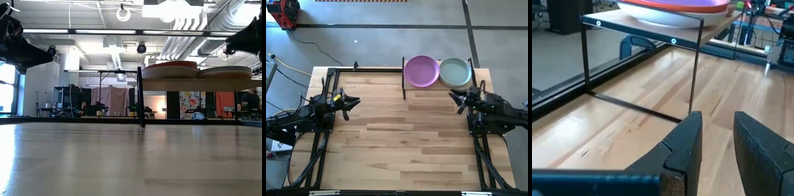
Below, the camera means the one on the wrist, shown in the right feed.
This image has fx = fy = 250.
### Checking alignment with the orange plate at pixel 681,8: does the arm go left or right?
left

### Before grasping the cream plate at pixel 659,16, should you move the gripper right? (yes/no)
no

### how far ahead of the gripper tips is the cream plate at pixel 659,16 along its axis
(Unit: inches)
10.1 in

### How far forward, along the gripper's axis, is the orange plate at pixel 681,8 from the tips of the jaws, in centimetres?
27.1 cm

